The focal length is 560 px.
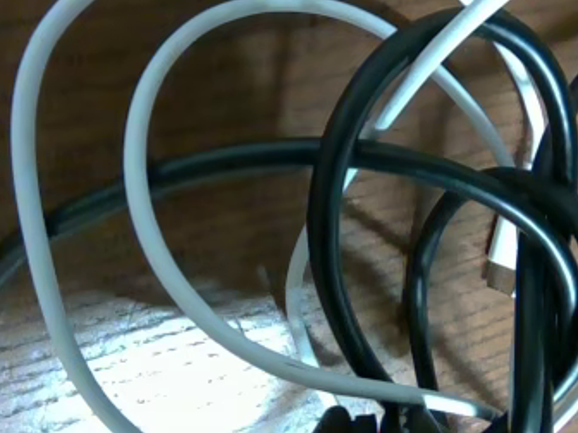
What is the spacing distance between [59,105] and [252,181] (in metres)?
0.034

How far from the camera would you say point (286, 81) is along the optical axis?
10.6 cm

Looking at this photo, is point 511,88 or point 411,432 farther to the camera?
point 511,88

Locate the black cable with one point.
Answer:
(515, 205)

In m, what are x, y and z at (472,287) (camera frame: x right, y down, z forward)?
(0.045, 0.018, 0.132)

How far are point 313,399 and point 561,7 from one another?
0.104 m

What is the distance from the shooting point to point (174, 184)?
9.4 cm

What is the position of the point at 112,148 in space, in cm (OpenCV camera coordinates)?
(-2.9, -1.1, 10.2)

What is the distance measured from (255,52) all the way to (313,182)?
0.035 meters

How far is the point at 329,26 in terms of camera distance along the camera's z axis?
10.6 cm

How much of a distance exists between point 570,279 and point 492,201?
0.061ft

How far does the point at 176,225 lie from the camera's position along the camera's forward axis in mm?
108

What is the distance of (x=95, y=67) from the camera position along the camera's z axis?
0.321 ft

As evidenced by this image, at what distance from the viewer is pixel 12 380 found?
0.356 feet

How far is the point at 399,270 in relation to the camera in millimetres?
125

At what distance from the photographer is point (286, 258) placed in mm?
116

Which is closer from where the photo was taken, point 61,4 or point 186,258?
point 61,4

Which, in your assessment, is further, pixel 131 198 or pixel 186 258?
pixel 186 258
